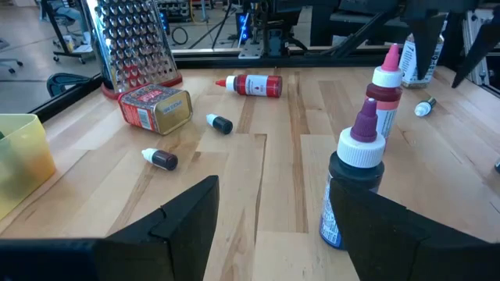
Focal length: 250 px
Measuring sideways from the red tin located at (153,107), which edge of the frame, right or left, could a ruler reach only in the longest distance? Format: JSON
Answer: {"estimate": "right"}
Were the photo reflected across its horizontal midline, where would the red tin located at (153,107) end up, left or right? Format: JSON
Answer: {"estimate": "left"}
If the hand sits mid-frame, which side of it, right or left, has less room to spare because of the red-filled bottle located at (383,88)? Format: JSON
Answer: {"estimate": "right"}
